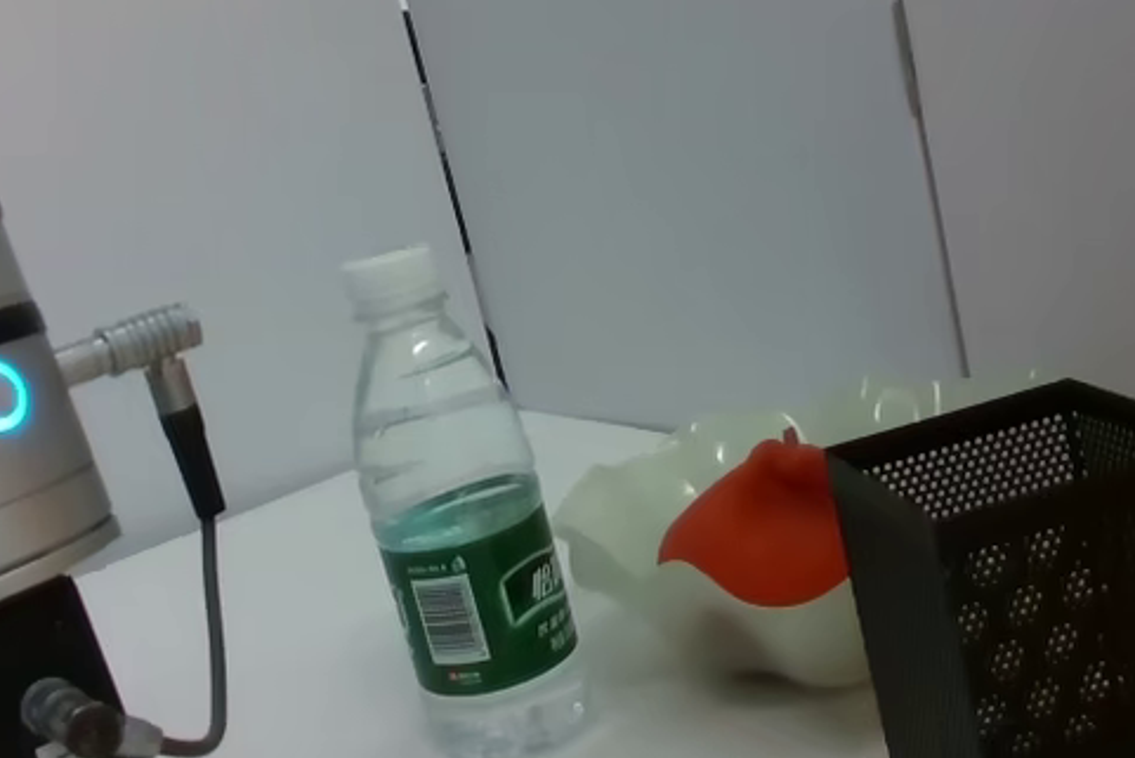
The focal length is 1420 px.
Please determine how far apart the pale fruit plate at (x=614, y=523) and the orange at (x=756, y=523) are. Answer: 9.6 centimeters
Figure out the length of the bottle. Answer: 17.7 centimeters
will need to grip the bottle, how wide is it Answer: 5.9 centimeters
